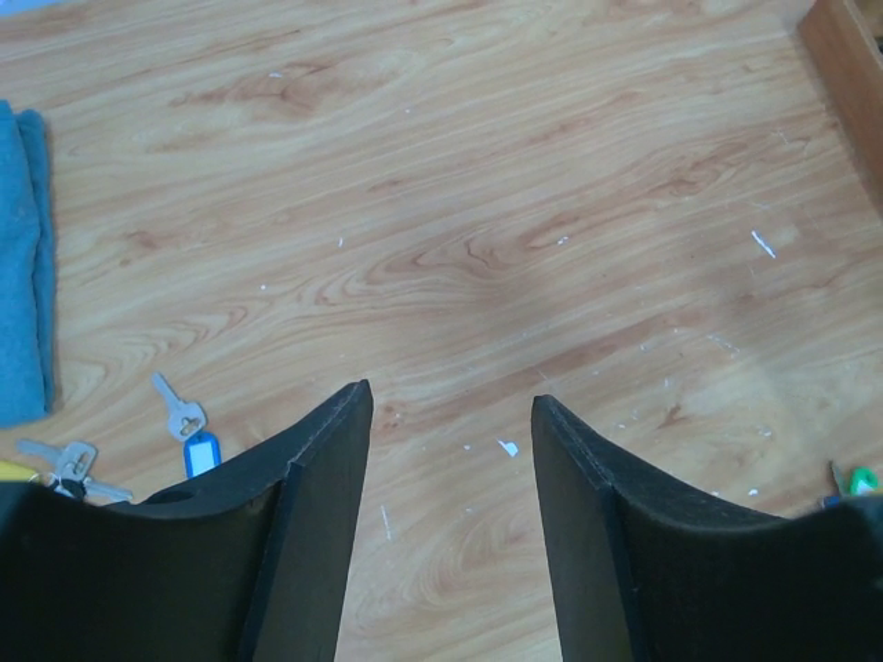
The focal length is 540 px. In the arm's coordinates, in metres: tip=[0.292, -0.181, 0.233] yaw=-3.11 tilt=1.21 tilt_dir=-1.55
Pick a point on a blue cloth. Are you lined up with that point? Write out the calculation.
Blue cloth: at (25, 214)
Spot straight below the gripper: (439, 473)
Error right in the image ~ -0.295 m
Error up in the image ~ 0.164 m
Image right, in the arm's axes = (cos(yaw), sin(yaw)) = (cos(-3.11), sin(-3.11)) = (-1.000, -0.032)
Image up, in the arm's axes = (-sin(yaw), cos(yaw)) = (0.032, -1.000)
Move = error right * image right + error up * image up = -0.295 * (-1.000, -0.032) + 0.164 * (0.032, -1.000) = (0.300, -0.155) m
Goal = tip + move = (0.292, -0.181) + (0.300, -0.155) = (0.592, -0.336) m
Distance to move = sqrt(0.300**2 + (-0.155)**2) = 0.338 m
Lined up (within 0.02 m)? 0.338 >= 0.02, so no
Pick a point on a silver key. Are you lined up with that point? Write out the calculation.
Silver key: at (185, 414)
Spot straight below the gripper: (439, 473)
Error right in the image ~ -0.171 m
Error up in the image ~ 0.033 m
Image right, in the arm's axes = (cos(yaw), sin(yaw)) = (cos(-3.11), sin(-3.11)) = (-1.000, -0.032)
Image up, in the arm's axes = (-sin(yaw), cos(yaw)) = (0.032, -1.000)
Move = error right * image right + error up * image up = -0.171 * (-1.000, -0.032) + 0.033 * (0.032, -1.000) = (0.172, -0.028) m
Goal = tip + move = (0.292, -0.181) + (0.172, -0.028) = (0.464, -0.209) m
Distance to move = sqrt(0.172**2 + (-0.028)**2) = 0.174 m
Lined up (within 0.02 m)? 0.174 >= 0.02, so no
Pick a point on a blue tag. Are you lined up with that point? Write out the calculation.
Blue tag: at (200, 448)
Spot straight below the gripper: (439, 473)
Error right in the image ~ -0.157 m
Error up in the image ~ 0.011 m
Image right, in the arm's axes = (cos(yaw), sin(yaw)) = (cos(-3.11), sin(-3.11)) = (-1.000, -0.032)
Image up, in the arm's axes = (-sin(yaw), cos(yaw)) = (0.032, -1.000)
Move = error right * image right + error up * image up = -0.157 * (-1.000, -0.032) + 0.011 * (0.032, -1.000) = (0.157, -0.006) m
Goal = tip + move = (0.292, -0.181) + (0.157, -0.006) = (0.449, -0.187) m
Distance to move = sqrt(0.157**2 + (-0.006)**2) = 0.157 m
Lined up (within 0.02 m)? 0.157 >= 0.02, so no
